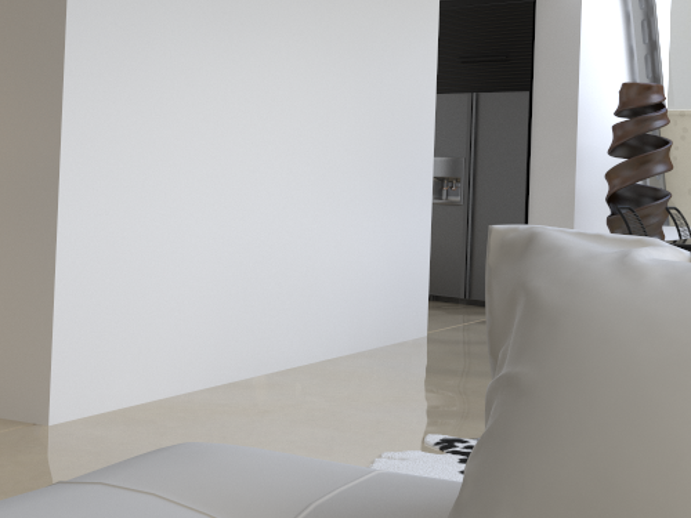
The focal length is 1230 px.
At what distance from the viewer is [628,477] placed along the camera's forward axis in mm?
1029

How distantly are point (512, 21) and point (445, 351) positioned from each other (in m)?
3.76

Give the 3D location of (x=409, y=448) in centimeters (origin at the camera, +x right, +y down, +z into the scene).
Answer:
(24, 70, 461)

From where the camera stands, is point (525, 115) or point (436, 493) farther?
point (525, 115)

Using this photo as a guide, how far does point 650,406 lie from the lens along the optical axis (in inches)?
41.4

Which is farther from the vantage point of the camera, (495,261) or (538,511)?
(495,261)

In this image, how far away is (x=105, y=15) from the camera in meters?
4.85

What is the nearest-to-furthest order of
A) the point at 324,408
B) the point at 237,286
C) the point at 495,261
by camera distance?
the point at 495,261 → the point at 324,408 → the point at 237,286

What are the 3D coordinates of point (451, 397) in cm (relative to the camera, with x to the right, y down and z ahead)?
(49, 64, 578)

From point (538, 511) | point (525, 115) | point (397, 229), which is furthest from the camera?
point (525, 115)

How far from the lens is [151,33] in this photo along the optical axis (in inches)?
202

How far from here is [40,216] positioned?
4715 millimetres

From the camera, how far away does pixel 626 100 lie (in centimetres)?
913

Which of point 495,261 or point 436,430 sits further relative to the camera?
point 436,430

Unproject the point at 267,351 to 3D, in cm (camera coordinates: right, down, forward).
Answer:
(-39, 46, 623)

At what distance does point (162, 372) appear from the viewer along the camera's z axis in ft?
17.7

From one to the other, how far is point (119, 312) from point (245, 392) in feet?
2.75

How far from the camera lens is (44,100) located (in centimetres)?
469

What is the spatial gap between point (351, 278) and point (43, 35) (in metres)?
2.84

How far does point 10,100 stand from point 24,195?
384mm

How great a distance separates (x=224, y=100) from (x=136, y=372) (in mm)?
1355

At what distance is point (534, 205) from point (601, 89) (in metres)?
1.10

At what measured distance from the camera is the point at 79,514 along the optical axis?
5.61 feet
